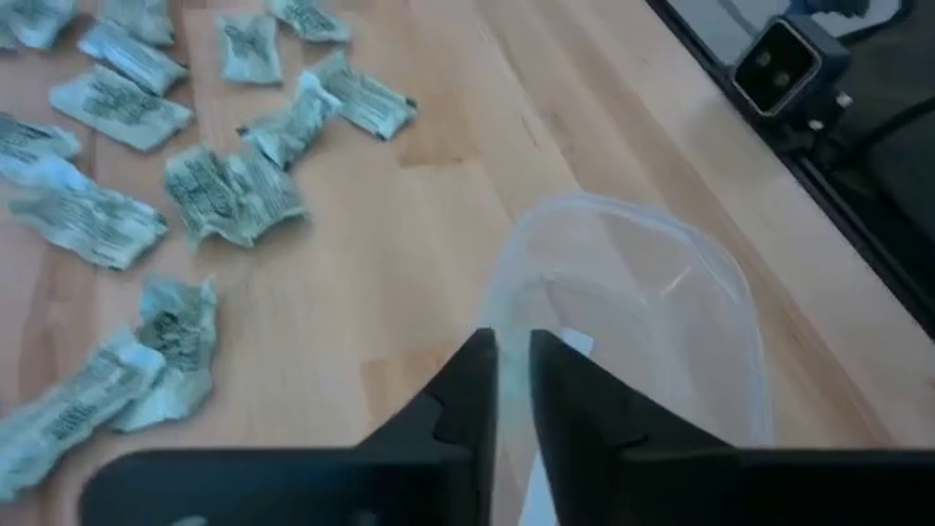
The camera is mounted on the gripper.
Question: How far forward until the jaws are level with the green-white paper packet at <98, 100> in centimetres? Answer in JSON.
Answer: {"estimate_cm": 13.7}

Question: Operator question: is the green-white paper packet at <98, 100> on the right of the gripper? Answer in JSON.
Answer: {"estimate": false}

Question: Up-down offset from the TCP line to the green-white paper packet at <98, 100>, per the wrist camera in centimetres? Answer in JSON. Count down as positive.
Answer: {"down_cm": -5.4}

